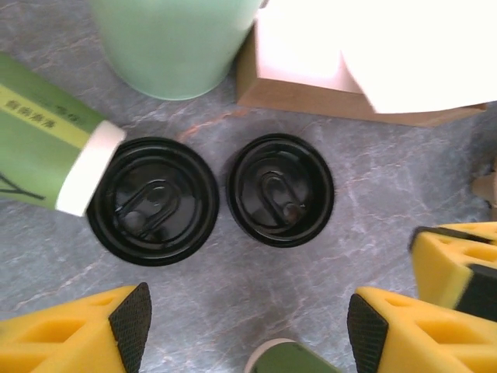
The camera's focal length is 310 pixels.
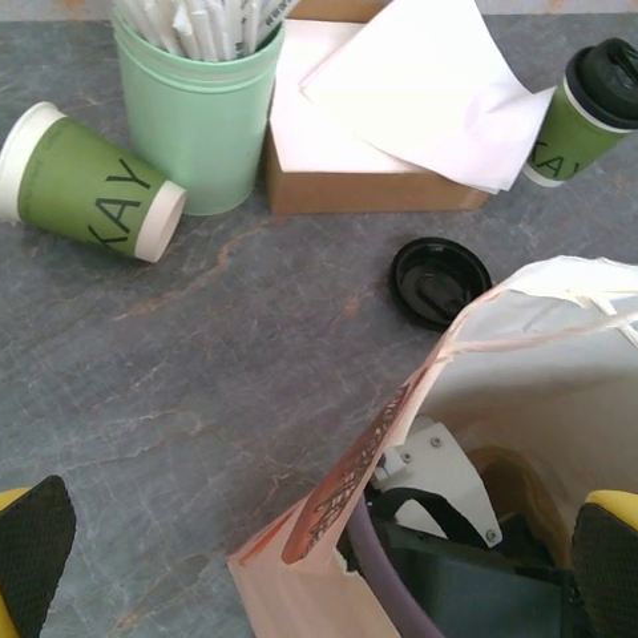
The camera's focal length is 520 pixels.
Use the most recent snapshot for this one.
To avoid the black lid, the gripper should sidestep left.
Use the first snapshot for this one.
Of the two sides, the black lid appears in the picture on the left.
